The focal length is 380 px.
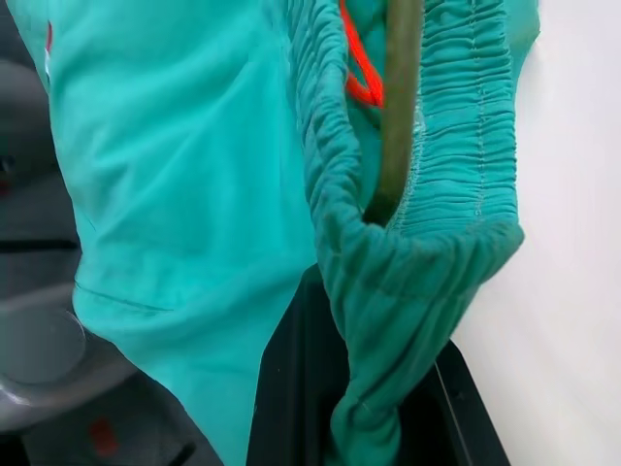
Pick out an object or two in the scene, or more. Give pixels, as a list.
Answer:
- orange drawstring (367, 73)

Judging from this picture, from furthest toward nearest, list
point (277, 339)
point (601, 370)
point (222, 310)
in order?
1. point (601, 370)
2. point (222, 310)
3. point (277, 339)

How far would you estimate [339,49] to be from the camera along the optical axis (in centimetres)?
8.1

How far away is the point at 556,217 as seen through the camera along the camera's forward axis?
16.3 cm

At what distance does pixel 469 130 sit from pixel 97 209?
119 millimetres

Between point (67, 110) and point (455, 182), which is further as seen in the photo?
point (67, 110)

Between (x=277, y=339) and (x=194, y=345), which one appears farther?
(x=194, y=345)

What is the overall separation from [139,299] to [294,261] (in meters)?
0.051

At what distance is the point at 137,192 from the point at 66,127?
4.5 cm

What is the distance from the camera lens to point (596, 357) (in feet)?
0.514

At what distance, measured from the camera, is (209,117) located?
122 millimetres

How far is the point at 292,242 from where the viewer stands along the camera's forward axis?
0.109 m

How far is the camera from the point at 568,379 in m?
0.153

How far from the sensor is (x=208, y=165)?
119mm

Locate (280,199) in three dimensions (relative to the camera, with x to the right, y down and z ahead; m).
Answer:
(-0.007, -0.010, 0.113)

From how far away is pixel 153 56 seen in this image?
0.429 ft

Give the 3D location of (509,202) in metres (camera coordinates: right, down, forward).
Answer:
(0.045, -0.007, 0.084)
